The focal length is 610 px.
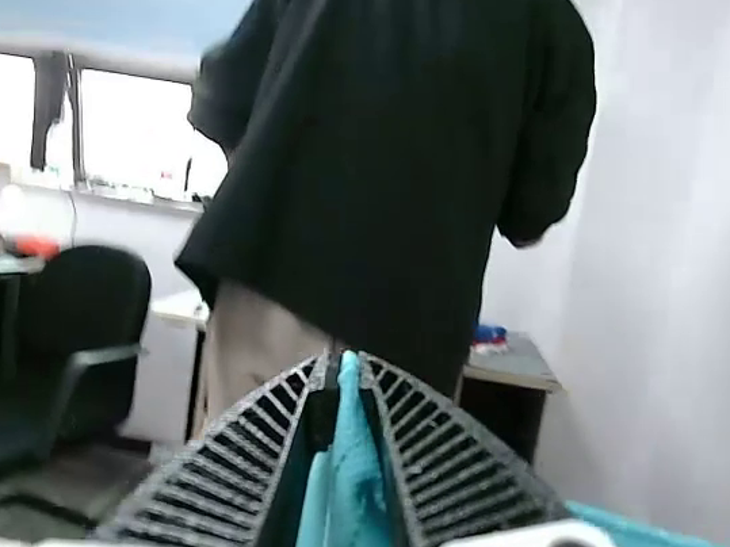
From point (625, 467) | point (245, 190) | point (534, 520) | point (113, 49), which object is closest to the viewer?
point (534, 520)

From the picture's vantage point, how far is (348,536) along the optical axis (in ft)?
0.383

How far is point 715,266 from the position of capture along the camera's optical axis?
1.195 meters

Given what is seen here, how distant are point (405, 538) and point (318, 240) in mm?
607

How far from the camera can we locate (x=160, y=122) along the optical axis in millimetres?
2451

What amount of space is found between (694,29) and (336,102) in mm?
990

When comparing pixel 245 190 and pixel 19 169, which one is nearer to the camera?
pixel 245 190

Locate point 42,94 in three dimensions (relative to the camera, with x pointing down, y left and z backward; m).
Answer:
(-0.706, 1.267, -2.438)

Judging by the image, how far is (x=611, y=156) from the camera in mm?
1586

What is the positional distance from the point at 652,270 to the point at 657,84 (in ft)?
1.390

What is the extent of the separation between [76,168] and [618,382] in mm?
2119

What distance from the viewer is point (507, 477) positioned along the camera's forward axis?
0.091 meters

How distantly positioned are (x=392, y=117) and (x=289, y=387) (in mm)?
591

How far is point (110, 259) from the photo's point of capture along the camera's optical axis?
189.4cm

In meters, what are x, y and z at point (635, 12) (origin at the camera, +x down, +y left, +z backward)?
(-0.644, -0.669, -1.505)

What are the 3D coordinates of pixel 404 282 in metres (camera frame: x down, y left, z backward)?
(0.010, -0.045, -0.703)

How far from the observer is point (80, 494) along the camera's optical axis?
2.070 metres

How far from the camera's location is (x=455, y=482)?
9.1 cm

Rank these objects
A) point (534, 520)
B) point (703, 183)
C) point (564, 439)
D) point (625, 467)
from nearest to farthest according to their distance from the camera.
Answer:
point (534, 520), point (703, 183), point (625, 467), point (564, 439)

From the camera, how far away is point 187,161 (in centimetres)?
245.5

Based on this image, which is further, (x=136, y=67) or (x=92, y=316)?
(x=136, y=67)

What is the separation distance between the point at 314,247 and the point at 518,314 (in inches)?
62.97

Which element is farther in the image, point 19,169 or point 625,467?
point 19,169
